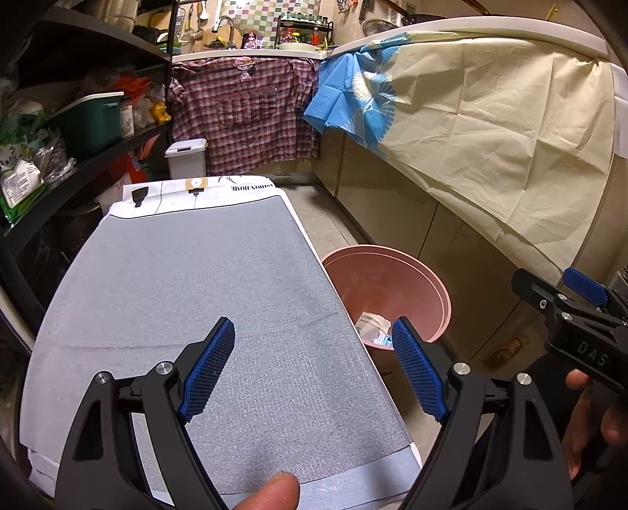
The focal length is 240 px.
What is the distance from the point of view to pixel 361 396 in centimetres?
19.9

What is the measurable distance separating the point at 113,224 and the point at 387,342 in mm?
645

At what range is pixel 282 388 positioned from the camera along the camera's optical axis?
0.686 feet

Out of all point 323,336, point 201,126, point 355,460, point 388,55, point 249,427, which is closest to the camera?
point 355,460

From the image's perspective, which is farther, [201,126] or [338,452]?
[201,126]

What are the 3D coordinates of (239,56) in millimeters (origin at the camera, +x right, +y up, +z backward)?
(-382, 1009, -870)

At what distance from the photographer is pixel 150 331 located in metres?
0.234

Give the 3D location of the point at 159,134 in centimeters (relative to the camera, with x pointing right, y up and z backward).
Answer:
(-71.1, 55.6, -83.7)

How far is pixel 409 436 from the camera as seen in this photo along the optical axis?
0.160 meters

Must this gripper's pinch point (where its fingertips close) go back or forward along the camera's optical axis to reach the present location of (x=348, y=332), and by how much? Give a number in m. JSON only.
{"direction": "forward", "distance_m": 0.126}

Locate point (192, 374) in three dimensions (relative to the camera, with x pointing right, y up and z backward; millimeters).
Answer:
(-42, -41, -69)

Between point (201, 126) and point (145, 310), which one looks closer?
point (145, 310)

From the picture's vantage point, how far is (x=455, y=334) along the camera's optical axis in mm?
490

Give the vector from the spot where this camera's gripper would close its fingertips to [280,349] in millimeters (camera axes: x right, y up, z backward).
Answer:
(-37, -67, -116)

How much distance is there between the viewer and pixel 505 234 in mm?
293

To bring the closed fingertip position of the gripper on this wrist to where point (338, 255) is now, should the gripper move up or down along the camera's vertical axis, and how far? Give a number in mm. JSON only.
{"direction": "up", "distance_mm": 36}

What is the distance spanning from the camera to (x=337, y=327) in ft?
0.860

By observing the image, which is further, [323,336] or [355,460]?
[323,336]

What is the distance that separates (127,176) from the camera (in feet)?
2.109

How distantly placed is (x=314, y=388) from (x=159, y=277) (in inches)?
10.68

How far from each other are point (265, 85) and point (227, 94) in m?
0.201

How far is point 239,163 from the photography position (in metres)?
1.208

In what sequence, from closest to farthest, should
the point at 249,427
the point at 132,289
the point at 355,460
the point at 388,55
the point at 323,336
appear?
the point at 355,460 → the point at 249,427 → the point at 323,336 → the point at 132,289 → the point at 388,55

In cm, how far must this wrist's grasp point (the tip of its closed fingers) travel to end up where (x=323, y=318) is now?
14.9

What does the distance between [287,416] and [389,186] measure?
0.683 metres

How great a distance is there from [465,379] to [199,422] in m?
0.219

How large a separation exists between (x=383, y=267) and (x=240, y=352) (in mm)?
359
